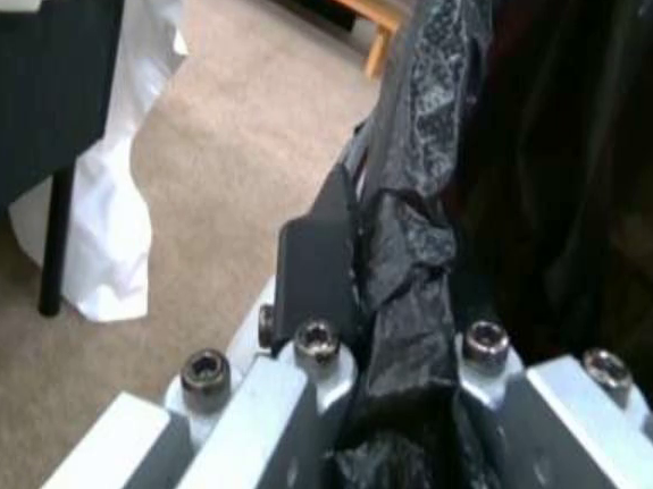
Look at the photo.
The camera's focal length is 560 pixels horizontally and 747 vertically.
the spot at (5, 480) camera range ... 22.2 inches
the spot at (128, 312) depth estimate ... 29.8 inches
the spot at (600, 162) camera distance ... 7.7 inches
viewer distance to the spot at (304, 428) ... 3.4 inches
camera-to-spot at (273, 175) distance ... 46.6 inches
line length the spot at (273, 175) to the spot at (600, 162) ... 39.9 inches
